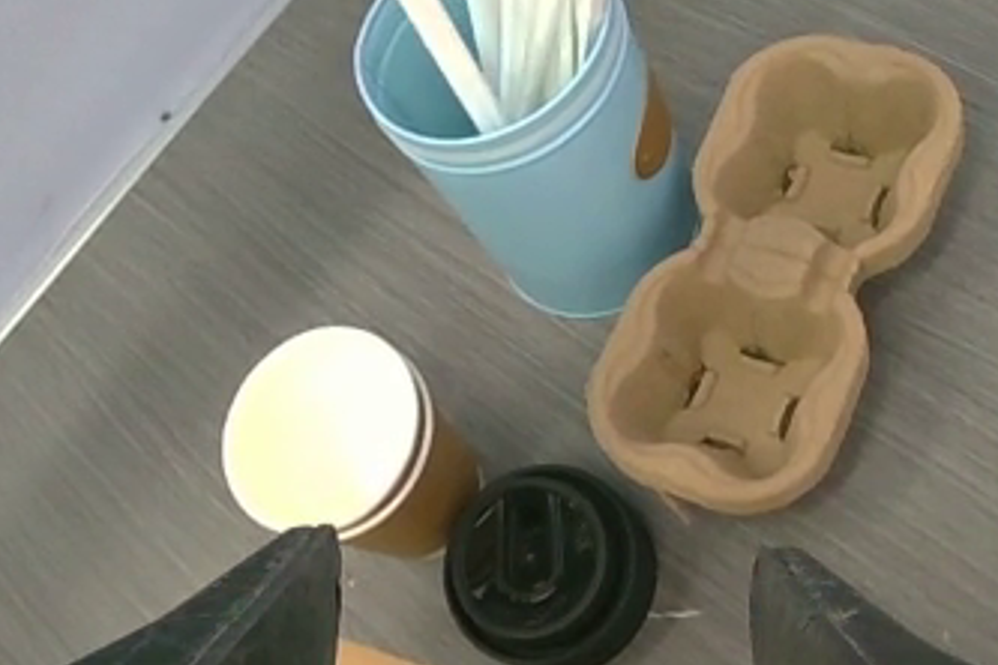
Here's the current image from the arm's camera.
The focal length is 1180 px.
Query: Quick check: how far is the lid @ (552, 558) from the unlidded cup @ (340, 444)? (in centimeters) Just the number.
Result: 10.0
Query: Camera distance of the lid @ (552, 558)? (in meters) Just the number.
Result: 0.493
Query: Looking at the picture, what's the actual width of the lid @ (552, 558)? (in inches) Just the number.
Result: 3.5
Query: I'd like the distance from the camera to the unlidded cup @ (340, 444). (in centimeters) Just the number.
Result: 46.9
